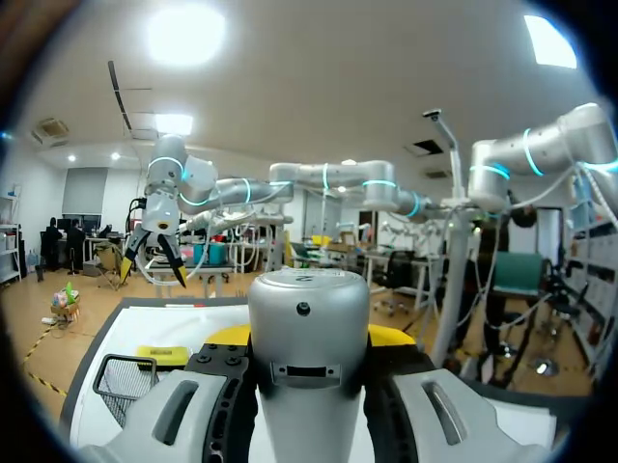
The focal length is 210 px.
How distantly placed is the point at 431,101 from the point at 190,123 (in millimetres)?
3285

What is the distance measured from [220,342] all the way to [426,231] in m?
3.541

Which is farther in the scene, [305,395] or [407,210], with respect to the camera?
[407,210]

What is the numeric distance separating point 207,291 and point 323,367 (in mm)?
2996

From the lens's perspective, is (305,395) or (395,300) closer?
(305,395)

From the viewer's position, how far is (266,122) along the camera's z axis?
2.630 meters

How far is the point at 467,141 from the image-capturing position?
84.42 inches

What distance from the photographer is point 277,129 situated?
9.289 ft

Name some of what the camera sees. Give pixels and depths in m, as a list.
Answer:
- probe (309, 333): 0.067 m

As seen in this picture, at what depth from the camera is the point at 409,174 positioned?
4.166 metres

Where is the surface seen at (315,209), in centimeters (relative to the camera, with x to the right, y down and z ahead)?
(3.3, -74.1, 520.7)

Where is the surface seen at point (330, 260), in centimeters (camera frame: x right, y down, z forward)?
(19.9, 26.5, 242.6)

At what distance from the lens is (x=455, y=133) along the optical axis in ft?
6.869

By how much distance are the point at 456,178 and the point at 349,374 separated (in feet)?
3.567

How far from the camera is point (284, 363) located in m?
0.067

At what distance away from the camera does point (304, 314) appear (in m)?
0.068

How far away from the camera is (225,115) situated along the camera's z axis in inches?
91.56

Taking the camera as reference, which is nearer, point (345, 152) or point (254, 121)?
point (254, 121)
